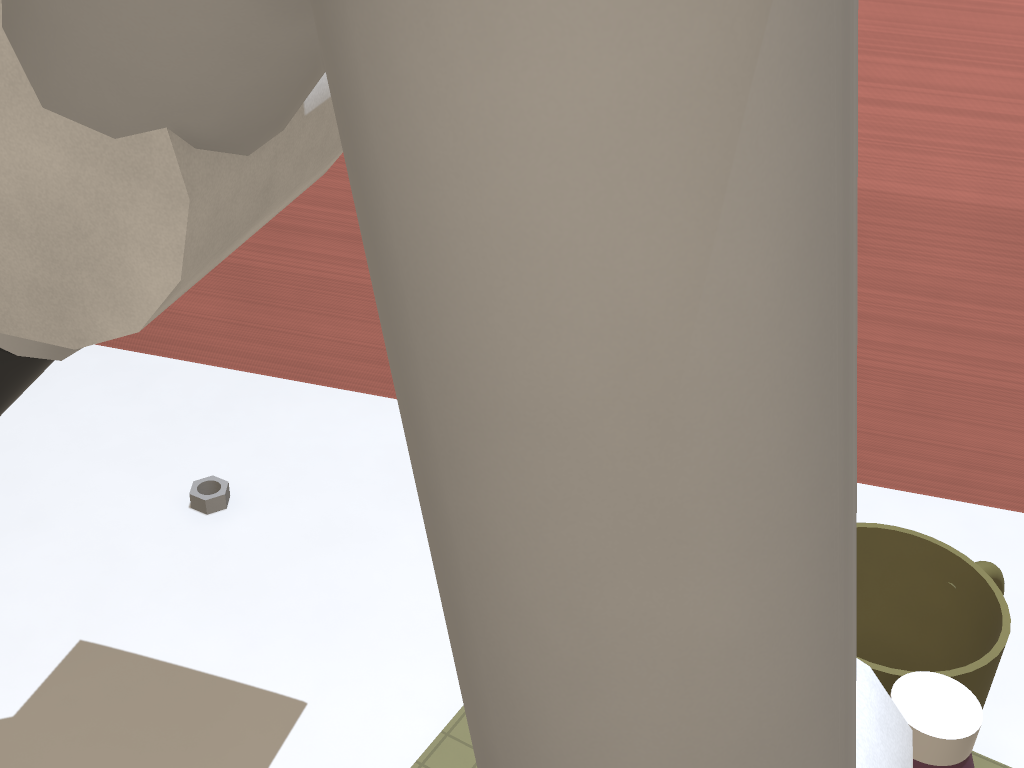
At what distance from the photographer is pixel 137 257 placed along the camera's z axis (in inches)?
11.70

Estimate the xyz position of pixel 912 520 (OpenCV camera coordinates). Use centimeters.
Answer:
(22.3, 7.6, 66.5)

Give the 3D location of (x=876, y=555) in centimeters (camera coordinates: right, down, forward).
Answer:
(15.6, 7.4, 51.2)

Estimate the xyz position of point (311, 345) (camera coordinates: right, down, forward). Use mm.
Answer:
(-155, -30, 922)

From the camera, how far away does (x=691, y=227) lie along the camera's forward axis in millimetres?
158

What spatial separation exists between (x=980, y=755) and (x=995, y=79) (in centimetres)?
38.5

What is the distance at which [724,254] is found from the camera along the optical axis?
161 mm

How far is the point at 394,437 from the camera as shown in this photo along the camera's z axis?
2.344 ft

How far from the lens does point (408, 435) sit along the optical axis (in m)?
0.204

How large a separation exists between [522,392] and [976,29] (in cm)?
60.7

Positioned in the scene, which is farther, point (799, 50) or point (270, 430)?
point (270, 430)

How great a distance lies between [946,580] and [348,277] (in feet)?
1.679

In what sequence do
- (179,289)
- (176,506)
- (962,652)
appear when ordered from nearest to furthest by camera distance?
(179,289), (962,652), (176,506)

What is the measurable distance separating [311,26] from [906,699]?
0.298 metres

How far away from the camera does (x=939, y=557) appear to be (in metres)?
0.498

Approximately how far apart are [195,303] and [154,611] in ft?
1.291

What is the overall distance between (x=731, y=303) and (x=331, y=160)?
242 mm

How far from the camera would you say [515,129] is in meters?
0.152

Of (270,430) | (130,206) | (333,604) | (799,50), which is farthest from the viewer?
(270,430)

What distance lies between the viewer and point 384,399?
2.455ft

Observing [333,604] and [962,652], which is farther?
[333,604]

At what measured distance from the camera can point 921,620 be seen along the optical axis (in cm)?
51.8

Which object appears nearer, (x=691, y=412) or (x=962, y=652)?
(x=691, y=412)
